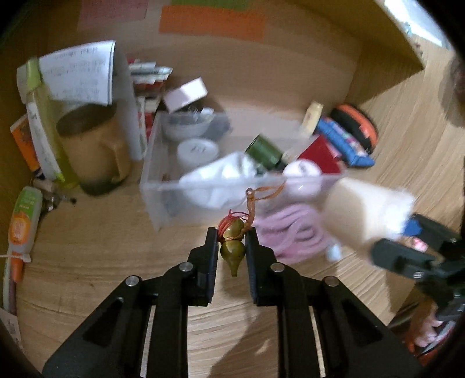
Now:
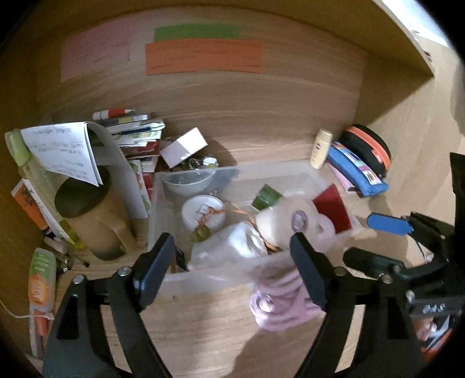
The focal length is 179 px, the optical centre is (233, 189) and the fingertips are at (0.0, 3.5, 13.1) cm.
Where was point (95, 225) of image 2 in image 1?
[95, 146]
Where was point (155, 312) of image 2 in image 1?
[140, 244]
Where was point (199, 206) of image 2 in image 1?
[194, 145]
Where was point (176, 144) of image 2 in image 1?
[179, 91]
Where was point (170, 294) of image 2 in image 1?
[158, 225]
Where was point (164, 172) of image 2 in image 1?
[164, 113]
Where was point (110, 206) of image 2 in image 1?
[113, 128]
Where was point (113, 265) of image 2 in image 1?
[100, 201]
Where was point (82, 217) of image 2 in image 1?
[84, 135]
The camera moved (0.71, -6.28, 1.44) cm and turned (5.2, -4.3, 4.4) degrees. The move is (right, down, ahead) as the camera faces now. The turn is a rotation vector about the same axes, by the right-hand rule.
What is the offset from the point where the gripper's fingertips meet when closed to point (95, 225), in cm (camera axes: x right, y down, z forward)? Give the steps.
Same point in image 1: (95, 146)
Lens distortion: too large to triangulate
Estimated depth: about 16.1 cm
Right of the camera: about -16.2 cm
Down from the camera: about 4.3 cm
Offset = (right, down, depth) - fingertips = (-16.2, 4.3, 16.1) - (0.0, 3.5, 13.1) = (-16.2, 0.8, 3.0) cm
Would closing now pinch that exact spot? no
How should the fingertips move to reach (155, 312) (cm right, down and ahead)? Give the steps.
Same point in image 1: (140, 244)
Lens distortion: too large to triangulate
Estimated depth: about 16.4 cm
Right of the camera: about -9.5 cm
Down from the camera: about 14.9 cm
Offset = (right, down, depth) - fingertips = (-9.5, 14.9, 16.4) - (0.0, 3.5, 13.1) = (-9.5, 11.4, 3.3) cm
Would closing now pinch that exact spot? no
